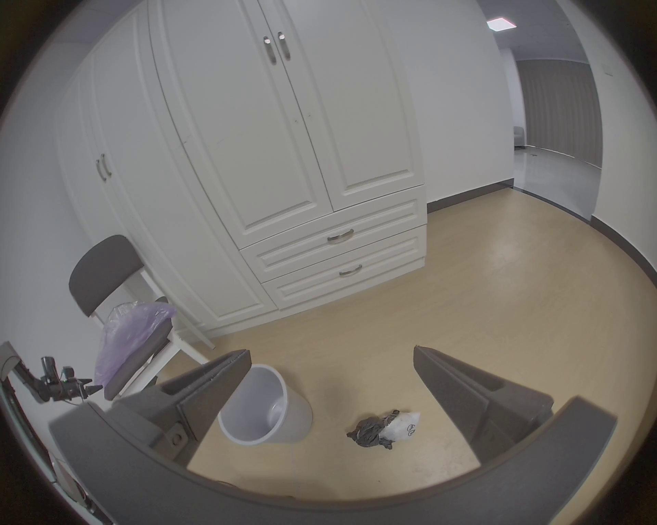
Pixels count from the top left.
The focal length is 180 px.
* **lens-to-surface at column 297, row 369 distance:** 65.7 cm
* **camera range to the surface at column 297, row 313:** 91.3 cm
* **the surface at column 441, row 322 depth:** 62.0 cm
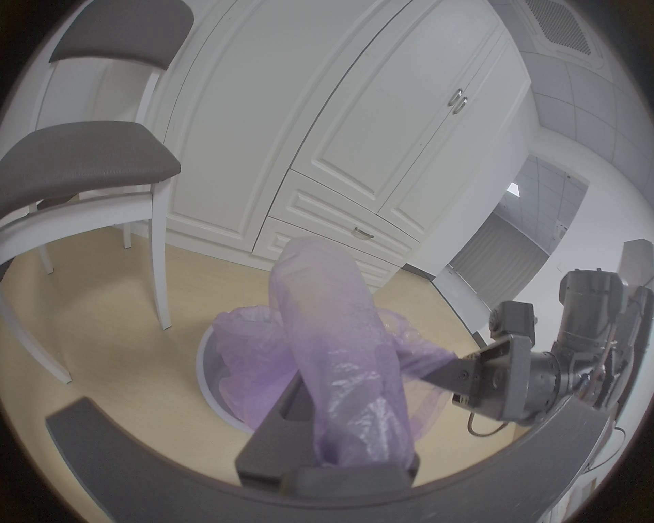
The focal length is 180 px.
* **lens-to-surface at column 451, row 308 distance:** 197.3 cm
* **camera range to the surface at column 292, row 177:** 53.4 cm
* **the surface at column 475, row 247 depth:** 518.6 cm
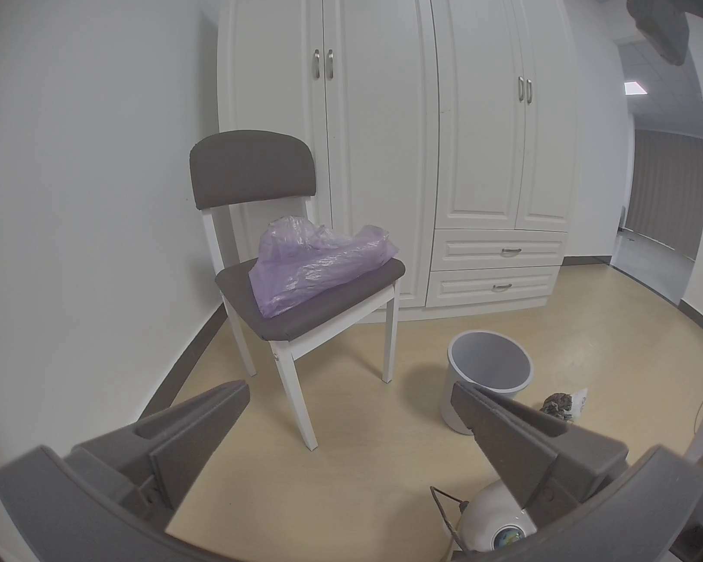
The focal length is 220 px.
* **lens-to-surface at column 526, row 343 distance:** 82.9 cm
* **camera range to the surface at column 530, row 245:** 88.0 cm
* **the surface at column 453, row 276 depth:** 93.8 cm
